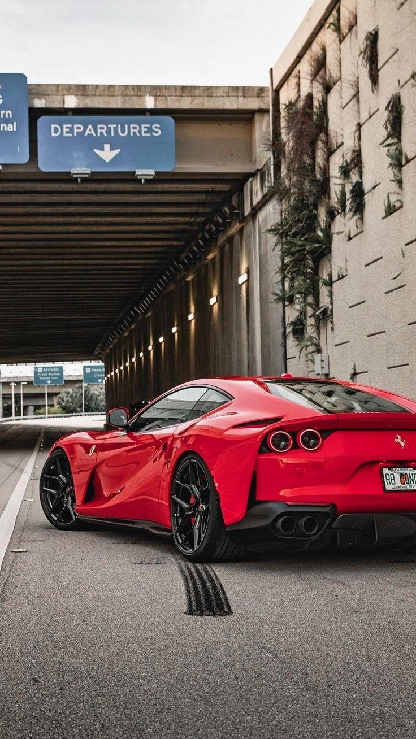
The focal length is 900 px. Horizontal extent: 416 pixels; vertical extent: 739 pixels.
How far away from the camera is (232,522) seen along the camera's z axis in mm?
5492

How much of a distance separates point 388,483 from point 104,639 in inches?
85.5

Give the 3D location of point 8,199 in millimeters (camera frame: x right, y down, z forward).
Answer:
(-4873, -4154, 21922)

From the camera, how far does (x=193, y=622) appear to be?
4375 millimetres

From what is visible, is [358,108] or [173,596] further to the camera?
[358,108]

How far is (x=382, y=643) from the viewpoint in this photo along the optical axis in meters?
3.94

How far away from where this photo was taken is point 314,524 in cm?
535

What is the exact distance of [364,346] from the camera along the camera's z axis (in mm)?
13406

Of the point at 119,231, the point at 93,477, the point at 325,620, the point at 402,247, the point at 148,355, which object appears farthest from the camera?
the point at 148,355

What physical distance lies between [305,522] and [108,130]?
1475 centimetres

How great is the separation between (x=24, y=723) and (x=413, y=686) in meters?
1.41

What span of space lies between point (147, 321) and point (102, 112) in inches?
958

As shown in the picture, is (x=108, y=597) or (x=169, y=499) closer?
(x=108, y=597)

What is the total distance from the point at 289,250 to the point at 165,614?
12715mm

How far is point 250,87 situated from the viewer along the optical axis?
1911 cm

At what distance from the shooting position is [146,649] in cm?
387

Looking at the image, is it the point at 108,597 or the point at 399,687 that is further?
the point at 108,597

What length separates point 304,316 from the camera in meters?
16.7

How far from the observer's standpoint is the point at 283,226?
17.3 m

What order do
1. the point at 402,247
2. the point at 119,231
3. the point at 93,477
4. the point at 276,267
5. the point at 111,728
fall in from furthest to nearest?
the point at 119,231 → the point at 276,267 → the point at 402,247 → the point at 93,477 → the point at 111,728

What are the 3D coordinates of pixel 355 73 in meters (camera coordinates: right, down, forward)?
(2.29, -4.60, 13.94)

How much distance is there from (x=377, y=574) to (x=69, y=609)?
6.39 ft

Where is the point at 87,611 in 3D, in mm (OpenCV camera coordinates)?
(-622, 1246, 4621)
